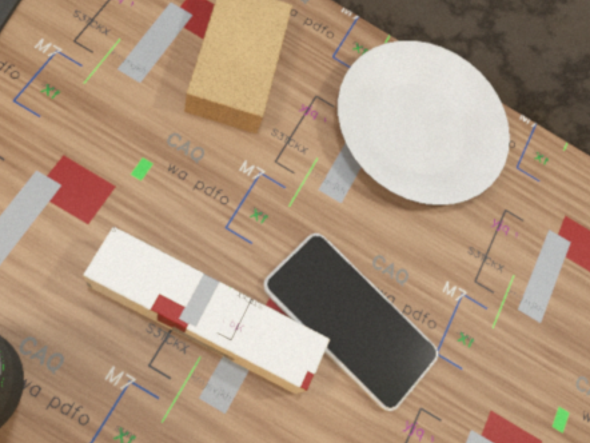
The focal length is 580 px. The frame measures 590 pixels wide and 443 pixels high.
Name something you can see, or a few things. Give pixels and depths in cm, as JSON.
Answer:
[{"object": "plate", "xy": [423, 122], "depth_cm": 58.9}, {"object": "box", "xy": [238, 59], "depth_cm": 52.7}, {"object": "phone", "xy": [351, 322], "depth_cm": 49.3}]

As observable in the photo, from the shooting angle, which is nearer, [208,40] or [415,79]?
[208,40]

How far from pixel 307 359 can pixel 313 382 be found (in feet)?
0.138

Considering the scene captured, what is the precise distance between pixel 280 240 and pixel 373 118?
6.31 inches

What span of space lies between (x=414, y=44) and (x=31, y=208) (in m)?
0.398

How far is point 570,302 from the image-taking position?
564 mm

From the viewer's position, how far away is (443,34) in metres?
0.843

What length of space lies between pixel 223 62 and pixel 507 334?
35.7 centimetres

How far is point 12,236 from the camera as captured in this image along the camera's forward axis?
45.4cm

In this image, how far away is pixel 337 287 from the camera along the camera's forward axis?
50.1 cm

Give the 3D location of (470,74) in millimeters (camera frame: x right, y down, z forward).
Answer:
(175, -147, 605)

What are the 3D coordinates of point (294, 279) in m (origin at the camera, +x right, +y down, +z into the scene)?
(-0.001, 0.050, 0.494)

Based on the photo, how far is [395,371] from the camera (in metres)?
0.488

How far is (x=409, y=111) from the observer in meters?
0.589

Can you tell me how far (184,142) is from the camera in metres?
0.522

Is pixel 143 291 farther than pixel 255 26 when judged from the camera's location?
No

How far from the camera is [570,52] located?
0.778 meters
